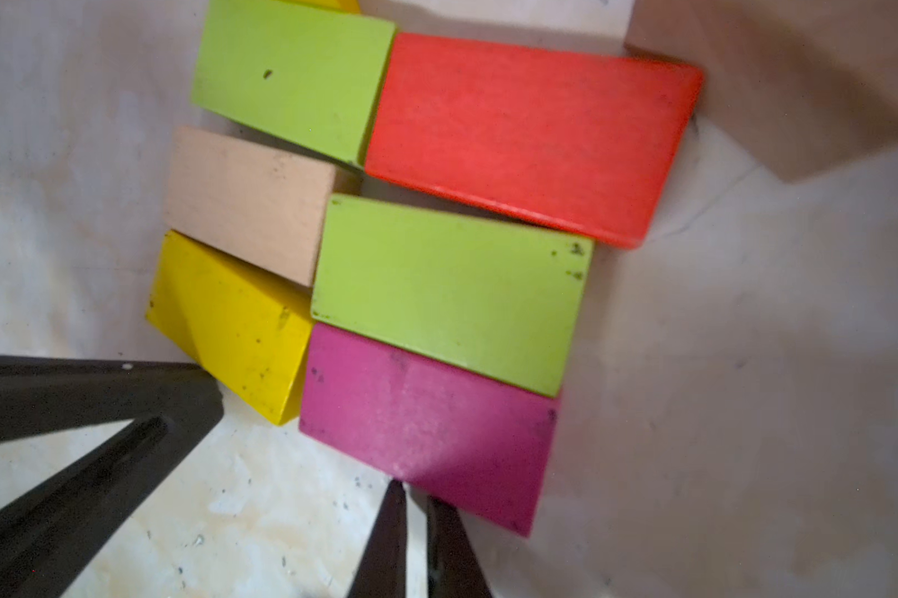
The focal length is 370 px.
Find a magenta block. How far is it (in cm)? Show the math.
Pixel: (454, 431)
Endpoints: (304, 392), (545, 468)
Span in pixels = sqrt((545 - 304)^2 + (468 - 392)^2) = 253 px
Real span: about 5.9 cm
Depth = focal length * real span / span in pixels = 370 * 5.9 / 253 = 8.6 cm
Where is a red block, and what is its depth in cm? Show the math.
Pixel: (539, 135)
Endpoints: (383, 91), (672, 160)
Span in pixels = sqrt((672 - 383)^2 + (160 - 91)^2) = 297 px
Real span: about 5.8 cm
Depth = focal length * real span / span in pixels = 370 * 5.8 / 297 = 7.2 cm
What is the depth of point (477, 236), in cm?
7.8
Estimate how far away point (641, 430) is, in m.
0.08
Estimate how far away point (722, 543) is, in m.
0.08
